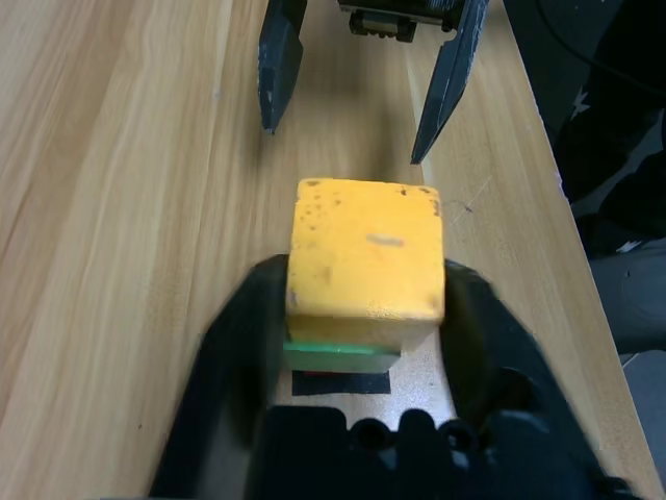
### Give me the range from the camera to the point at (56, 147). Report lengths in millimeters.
269 millimeters

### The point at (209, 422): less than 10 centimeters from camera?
Yes

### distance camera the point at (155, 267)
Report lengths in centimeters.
23.2 centimeters

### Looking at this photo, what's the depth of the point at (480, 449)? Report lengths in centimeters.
6.3 centimeters

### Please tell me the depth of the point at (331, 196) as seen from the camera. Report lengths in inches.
4.6 inches

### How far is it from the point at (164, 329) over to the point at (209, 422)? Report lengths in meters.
0.165 meters

